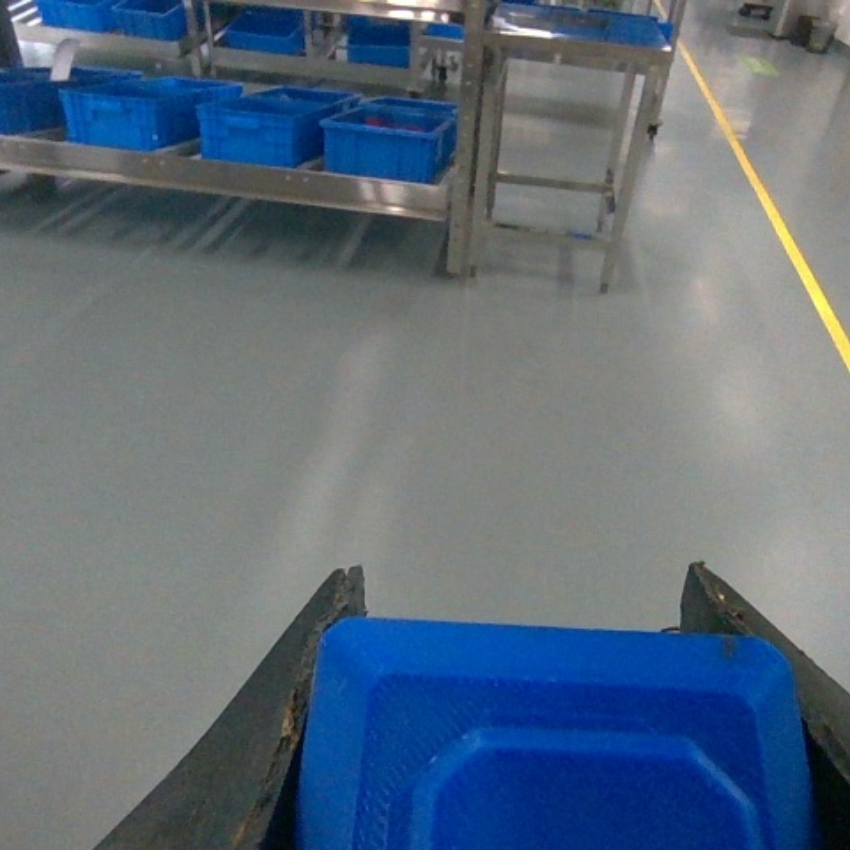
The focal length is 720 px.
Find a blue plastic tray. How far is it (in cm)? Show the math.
Pixel: (386, 142)
Endpoints: (325, 135), (451, 151)
Apparent size = √((451 - 325)² + (151 - 135)²) = 127 px
Real size ≈ 40.3 cm
Depth = focal length · real size / apparent size = 720 · 40.3 / 127 = 228.5 cm
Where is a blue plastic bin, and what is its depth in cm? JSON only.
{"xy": [139, 114], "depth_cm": 224.4}
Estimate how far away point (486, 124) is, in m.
2.19
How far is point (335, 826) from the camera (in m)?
0.07
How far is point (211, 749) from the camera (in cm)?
6.3
